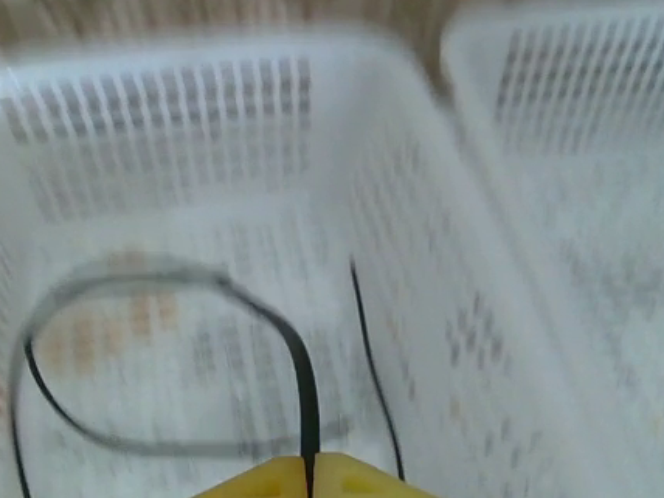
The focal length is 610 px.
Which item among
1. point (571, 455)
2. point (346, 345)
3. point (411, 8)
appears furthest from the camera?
point (411, 8)

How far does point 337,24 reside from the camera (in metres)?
0.40

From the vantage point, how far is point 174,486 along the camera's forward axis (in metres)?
0.28

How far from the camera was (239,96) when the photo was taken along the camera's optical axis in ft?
1.09

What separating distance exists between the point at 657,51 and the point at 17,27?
1.279 ft

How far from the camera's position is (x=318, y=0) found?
0.39m

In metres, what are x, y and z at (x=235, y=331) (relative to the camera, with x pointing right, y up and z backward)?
(-0.054, -0.046, -0.334)

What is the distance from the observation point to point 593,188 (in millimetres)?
418

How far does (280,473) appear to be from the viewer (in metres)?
0.08

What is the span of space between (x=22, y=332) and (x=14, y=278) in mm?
32

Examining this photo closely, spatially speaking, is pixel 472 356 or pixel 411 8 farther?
pixel 411 8

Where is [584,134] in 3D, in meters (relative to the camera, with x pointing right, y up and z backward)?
(0.171, 0.078, -0.421)

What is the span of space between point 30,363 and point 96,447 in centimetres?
5.9

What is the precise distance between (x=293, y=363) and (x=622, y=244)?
22.7 cm

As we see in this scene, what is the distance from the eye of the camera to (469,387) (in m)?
0.27

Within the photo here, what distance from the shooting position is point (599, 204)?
0.41 m

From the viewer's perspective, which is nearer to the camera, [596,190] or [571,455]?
[571,455]
